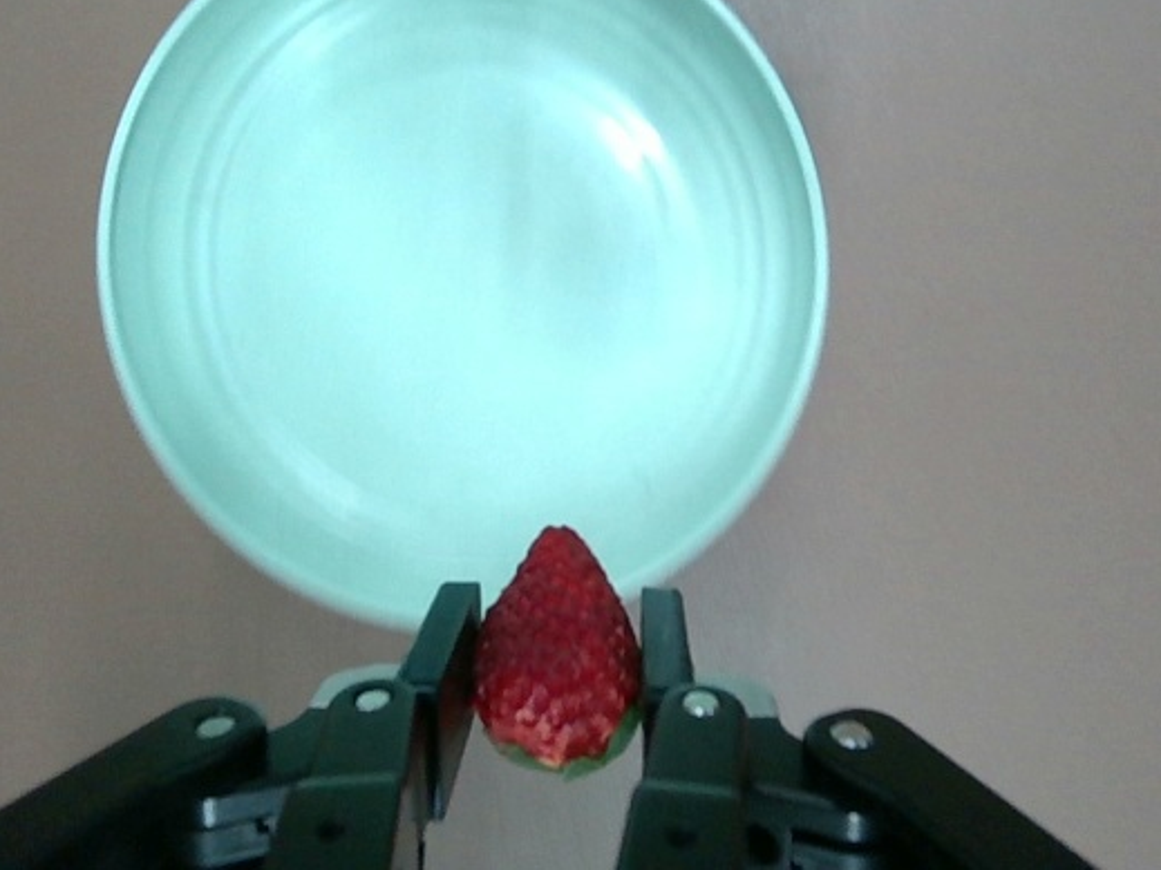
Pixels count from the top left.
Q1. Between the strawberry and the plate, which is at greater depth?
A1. Between the plate and the strawberry, the one that lies farther from the camera is the plate.

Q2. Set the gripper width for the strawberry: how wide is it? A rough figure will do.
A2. To grasp the strawberry, the gripper must open about 3 centimeters.

